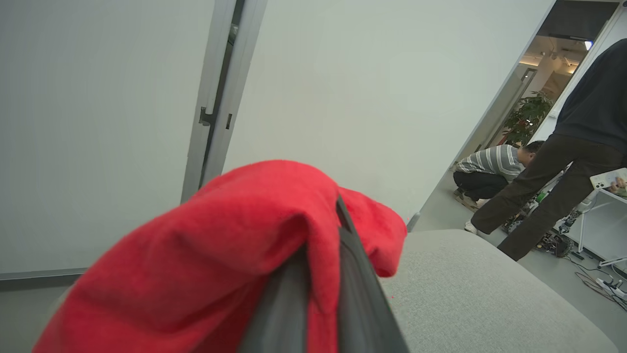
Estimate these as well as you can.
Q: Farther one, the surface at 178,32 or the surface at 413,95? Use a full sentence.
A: Comparing how far the surface at 178,32 and the surface at 413,95 are from the camera, the farther is the surface at 413,95.
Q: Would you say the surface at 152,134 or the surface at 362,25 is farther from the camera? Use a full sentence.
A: Comparing how far the surface at 152,134 and the surface at 362,25 are from the camera, the farther is the surface at 362,25.
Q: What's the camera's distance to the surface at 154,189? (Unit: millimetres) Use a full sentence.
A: Along the camera's viewing axis, the surface at 154,189 is 527mm out.
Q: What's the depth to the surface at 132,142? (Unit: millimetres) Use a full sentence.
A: The photo places the surface at 132,142 at a depth of 457mm.
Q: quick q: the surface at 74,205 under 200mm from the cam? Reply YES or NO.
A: NO
